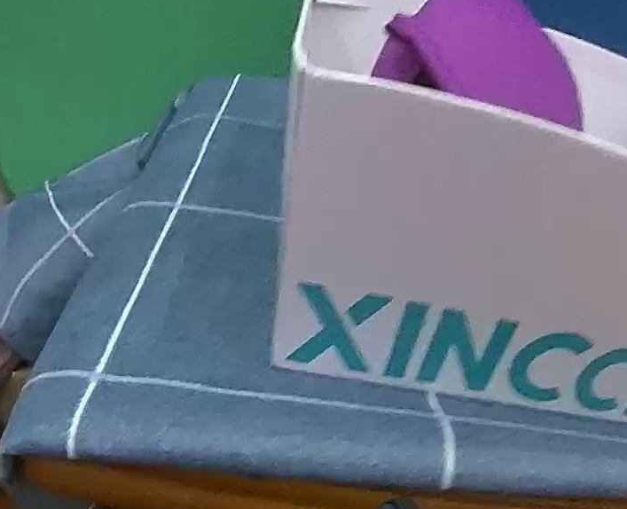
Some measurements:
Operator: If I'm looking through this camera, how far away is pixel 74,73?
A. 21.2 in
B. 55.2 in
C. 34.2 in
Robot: A. 21.2 in
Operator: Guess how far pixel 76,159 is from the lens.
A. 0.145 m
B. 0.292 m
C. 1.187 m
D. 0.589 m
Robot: D. 0.589 m
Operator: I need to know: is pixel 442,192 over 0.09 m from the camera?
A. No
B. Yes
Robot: B. Yes
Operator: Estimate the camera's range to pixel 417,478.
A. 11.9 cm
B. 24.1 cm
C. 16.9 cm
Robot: C. 16.9 cm
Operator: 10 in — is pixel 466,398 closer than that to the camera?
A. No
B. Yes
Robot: B. Yes
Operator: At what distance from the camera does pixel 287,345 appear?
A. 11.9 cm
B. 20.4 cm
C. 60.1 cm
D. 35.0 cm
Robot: B. 20.4 cm
